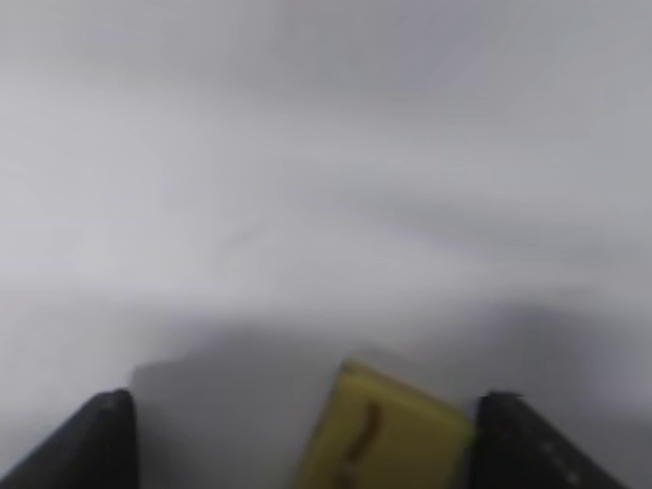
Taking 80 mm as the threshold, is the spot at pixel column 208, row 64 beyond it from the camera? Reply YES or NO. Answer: YES.
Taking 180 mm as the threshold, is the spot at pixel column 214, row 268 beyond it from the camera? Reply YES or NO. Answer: NO.
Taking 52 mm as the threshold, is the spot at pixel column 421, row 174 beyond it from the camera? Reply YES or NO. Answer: YES.
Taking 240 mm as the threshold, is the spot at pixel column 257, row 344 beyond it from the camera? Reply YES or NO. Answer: NO.
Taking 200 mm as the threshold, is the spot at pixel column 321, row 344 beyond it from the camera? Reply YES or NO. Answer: NO.
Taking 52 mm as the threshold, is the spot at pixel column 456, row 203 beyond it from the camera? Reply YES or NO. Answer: YES.
